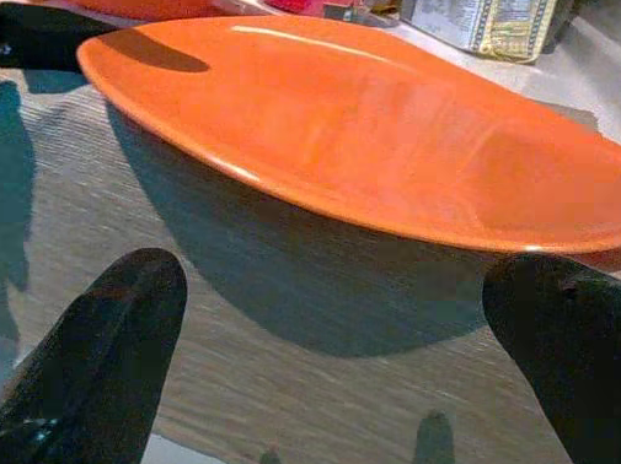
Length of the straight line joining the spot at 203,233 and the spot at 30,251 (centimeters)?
The distance is about 10.4 cm.
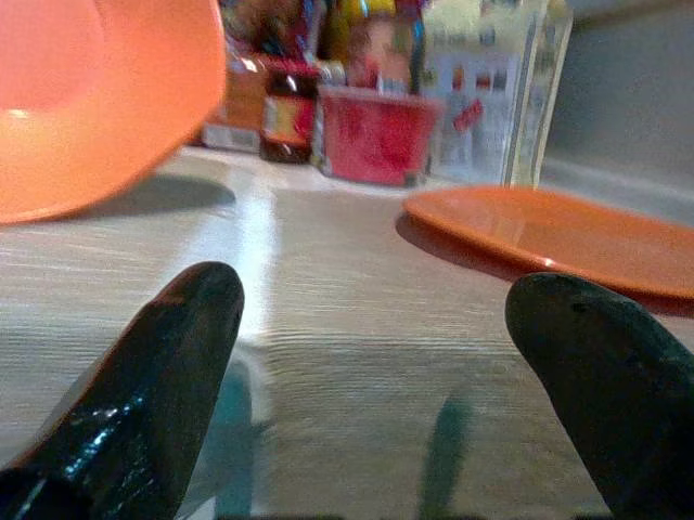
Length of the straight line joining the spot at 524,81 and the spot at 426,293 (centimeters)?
The distance is about 34.8 cm.
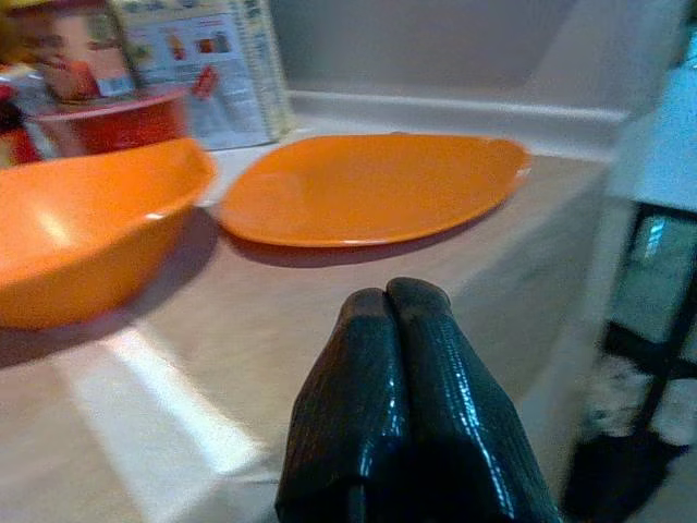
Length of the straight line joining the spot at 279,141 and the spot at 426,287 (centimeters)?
The distance is about 46.4 cm.
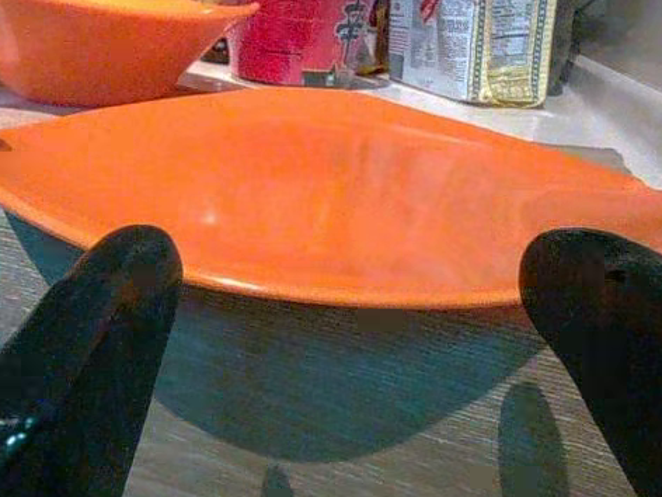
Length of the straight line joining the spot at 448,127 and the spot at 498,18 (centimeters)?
The distance is about 19.4 cm.
